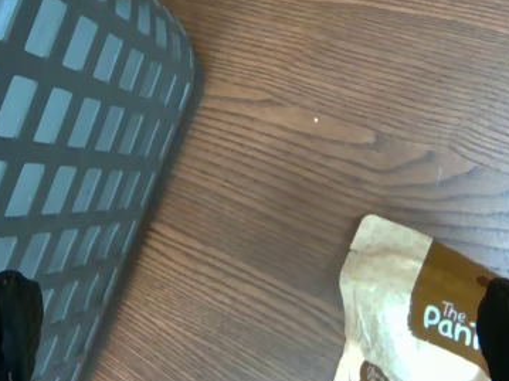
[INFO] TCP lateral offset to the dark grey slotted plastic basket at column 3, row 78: 9.6 cm to the left
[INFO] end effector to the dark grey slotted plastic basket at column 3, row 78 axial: 9.7 cm
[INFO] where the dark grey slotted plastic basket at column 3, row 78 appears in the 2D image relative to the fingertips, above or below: above
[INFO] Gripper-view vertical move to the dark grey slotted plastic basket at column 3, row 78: up
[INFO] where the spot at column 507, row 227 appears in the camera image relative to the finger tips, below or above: above
